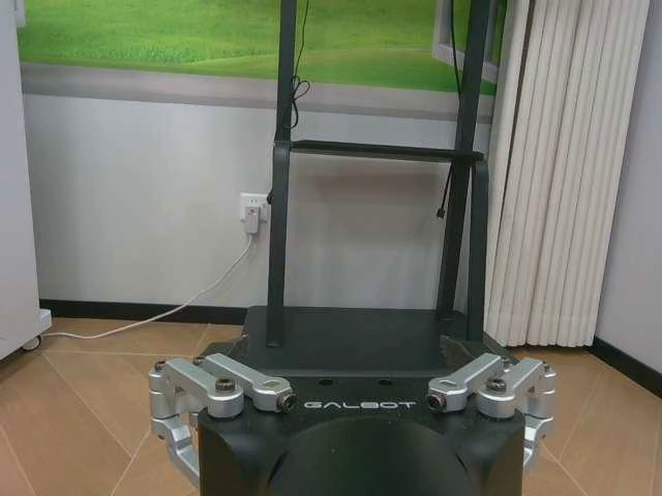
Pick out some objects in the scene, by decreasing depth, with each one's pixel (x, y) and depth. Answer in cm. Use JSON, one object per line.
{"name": "white wall socket", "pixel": [246, 199], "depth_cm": 126.2}
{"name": "white power plug", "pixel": [251, 216], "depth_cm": 124.7}
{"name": "black cable", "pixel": [297, 82], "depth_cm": 119.4}
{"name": "white curtain", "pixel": [567, 81], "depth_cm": 111.5}
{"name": "black metal stand", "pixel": [277, 319], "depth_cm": 100.3}

